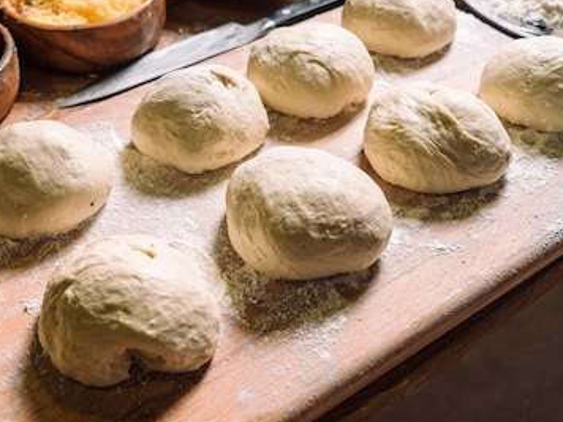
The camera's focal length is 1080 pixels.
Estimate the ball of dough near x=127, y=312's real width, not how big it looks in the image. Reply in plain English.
Approximately 108 mm.
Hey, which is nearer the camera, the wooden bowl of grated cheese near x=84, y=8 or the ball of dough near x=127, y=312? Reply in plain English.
That would be the ball of dough.
